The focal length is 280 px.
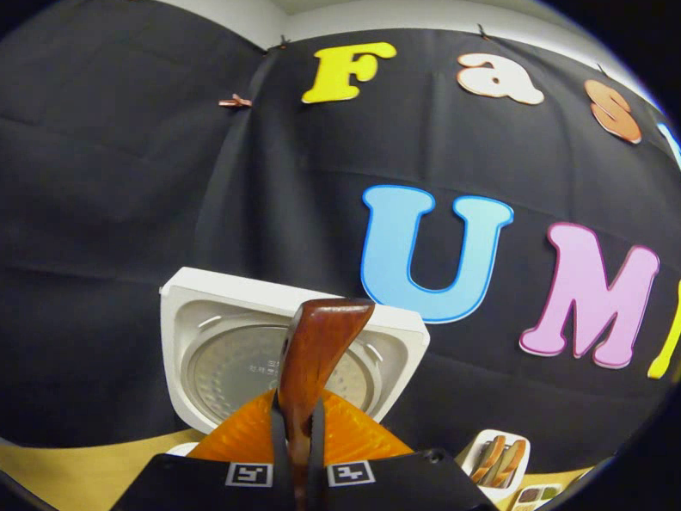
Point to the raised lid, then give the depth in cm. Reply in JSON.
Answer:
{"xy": [225, 352], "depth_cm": 22.9}

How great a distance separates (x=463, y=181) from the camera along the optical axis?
590 millimetres

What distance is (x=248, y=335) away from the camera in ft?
0.74

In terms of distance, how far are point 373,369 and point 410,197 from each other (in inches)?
19.01

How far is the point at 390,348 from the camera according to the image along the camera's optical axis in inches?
9.10

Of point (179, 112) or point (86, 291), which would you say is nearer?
point (86, 291)

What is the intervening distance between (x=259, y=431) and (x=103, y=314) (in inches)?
35.10

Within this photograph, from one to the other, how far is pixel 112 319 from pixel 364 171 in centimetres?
91.7

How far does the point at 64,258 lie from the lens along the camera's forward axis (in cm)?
48.5

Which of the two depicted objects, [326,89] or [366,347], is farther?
[326,89]

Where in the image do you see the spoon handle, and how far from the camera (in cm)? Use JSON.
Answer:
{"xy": [315, 352], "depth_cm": 10.1}

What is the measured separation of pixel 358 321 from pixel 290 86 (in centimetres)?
89.8

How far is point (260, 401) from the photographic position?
11.0cm

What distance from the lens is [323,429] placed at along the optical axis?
8.8 cm

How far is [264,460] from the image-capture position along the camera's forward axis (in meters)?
0.07

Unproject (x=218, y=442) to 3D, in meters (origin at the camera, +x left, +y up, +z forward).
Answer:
(0.041, -0.078, 0.071)

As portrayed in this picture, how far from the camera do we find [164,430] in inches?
28.50

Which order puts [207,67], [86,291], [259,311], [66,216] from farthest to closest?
[207,67] > [86,291] > [66,216] > [259,311]

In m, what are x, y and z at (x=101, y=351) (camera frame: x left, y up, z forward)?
(0.767, -0.362, 0.596)
